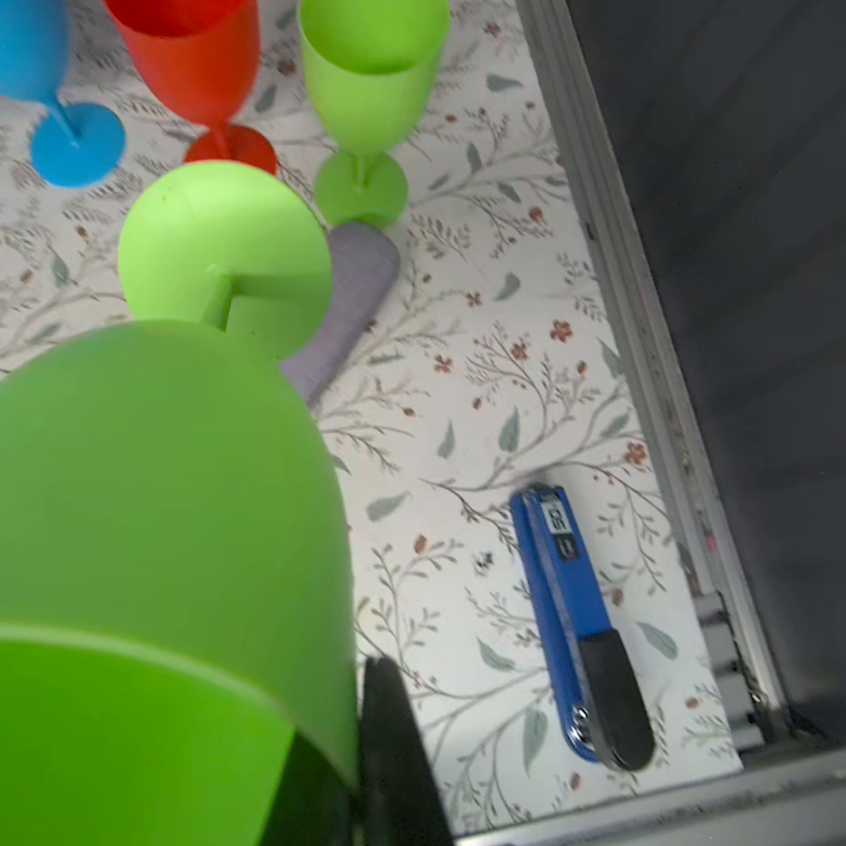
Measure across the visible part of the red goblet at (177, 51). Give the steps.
True size: about 6.9 cm
Endpoints: (133, 57), (258, 43)
Size in the image = sqrt((258 - 133)^2 + (57 - 43)^2) = 126 px
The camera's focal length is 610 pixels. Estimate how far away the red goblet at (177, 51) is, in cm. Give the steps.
Depth = focal length * true size / size in the image = 610 * 6.9 / 126 = 33.4 cm
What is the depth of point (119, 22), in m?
0.322
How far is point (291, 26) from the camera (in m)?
0.533
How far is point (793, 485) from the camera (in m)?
0.396
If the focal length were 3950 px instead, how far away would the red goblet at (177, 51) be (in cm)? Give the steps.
Depth = focal length * true size / size in the image = 3950 * 6.9 / 126 = 216.3 cm
